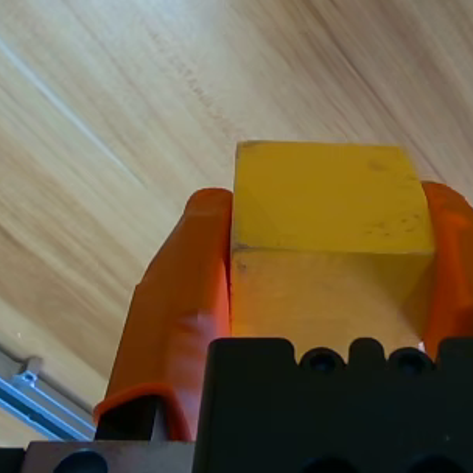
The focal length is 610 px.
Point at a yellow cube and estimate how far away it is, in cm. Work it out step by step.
Location: (333, 245)
Edges: (232, 248), (432, 252)
Size in the image = sqrt((432 - 232)**2 + (252 - 248)**2) = 200 px
Actual size ~ 4.1 cm
Distance from the camera = focal length * actual size / size in the image = 610 * 4.1 / 200 = 12.5 cm
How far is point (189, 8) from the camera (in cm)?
21.1
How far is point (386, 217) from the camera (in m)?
0.132
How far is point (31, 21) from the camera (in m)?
0.209
